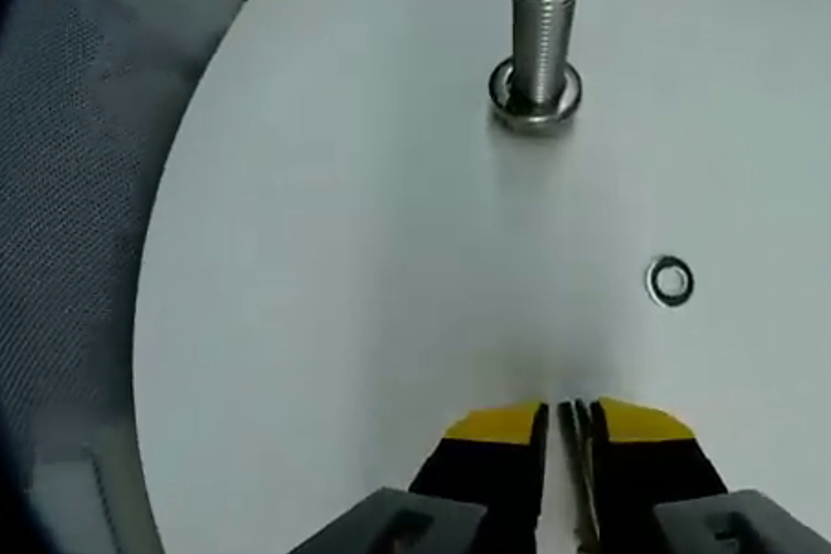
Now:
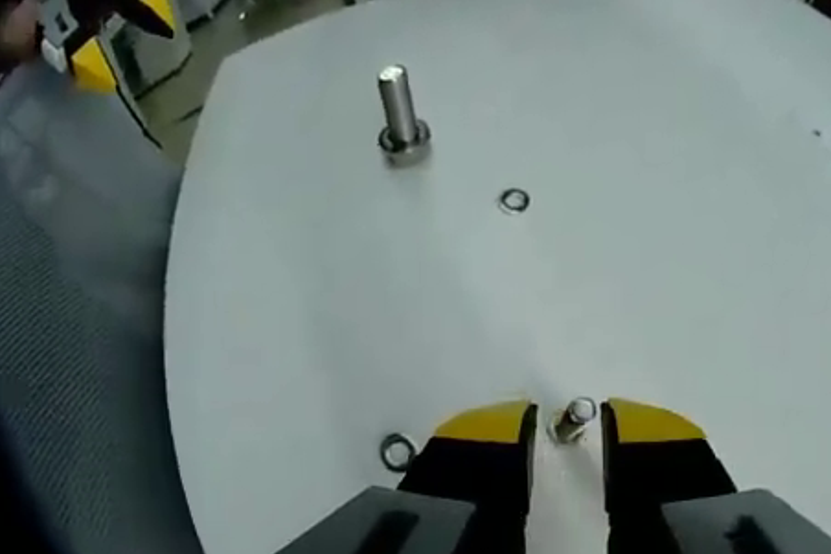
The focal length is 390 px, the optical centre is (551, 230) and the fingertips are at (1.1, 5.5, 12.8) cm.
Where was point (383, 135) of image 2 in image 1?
[501, 75]
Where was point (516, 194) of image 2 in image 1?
[676, 269]
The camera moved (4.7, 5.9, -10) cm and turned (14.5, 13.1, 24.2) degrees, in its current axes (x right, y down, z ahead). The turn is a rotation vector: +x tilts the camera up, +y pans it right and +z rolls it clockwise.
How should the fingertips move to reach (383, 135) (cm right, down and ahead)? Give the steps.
Same point in image 1: (501, 75)
Lens distortion: large, but it mostly cancels out here
Corrected for the turn = (501, 75) rotated by (-14.5, -13.1, -24.2) degrees = (373, 224)
Shift in y = 224 - 135 = 89 px
Pixels from centre = 224 - 230 = -6 px
Depth = (focal length * move down - pixels from centre * move ahead) / shift = (390 * 5.9 - (-6) * (-10)) / 89 = (2301 - 60) / 89 = 2241 / 89 = 25.2 cm
Right of the camera ~ -11.9 cm
Down from the camera ~ -6.8 cm
Offset = (right, down, depth) - fingertips = (-11.9, -6.8, 25.2) - (1.1, 5.5, 12.8) = (-13.0, -12.3, 12.4) cm
Between the fingers? no
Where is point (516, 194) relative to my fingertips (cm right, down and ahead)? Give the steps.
Same point in image 1: (676, 269)
Lens distortion: small
Corrected for the turn = (676, 269) rotated by (-14.5, -13.1, -24.2) degrees = (614, 329)
Shift in y = 329 - 194 = 135 px
Pixels from centre = 329 - 230 = 99 px
Depth = (focal length * move down - pixels from centre * move ahead) / shift = (390 * 5.9 - 99 * (-10)) / 135 = (2301 - (-990)) / 135 = 3291 / 135 = 24.4 cm
Right of the camera = (x - centre x) * depth / focal length = (516 - 551) * 24.4 / 390 = -2.2 cm
Down from the camera = (y - centre y) * depth / focal length = (194 - 230) * 24.4 / 390 = -2.3 cm
Offset = (right, down, depth) - fingertips = (-2.2, -2.3, 24.4) - (1.1, 5.5, 12.8) = (-3.3, -7.8, 11.6) cm
Between the fingers? no
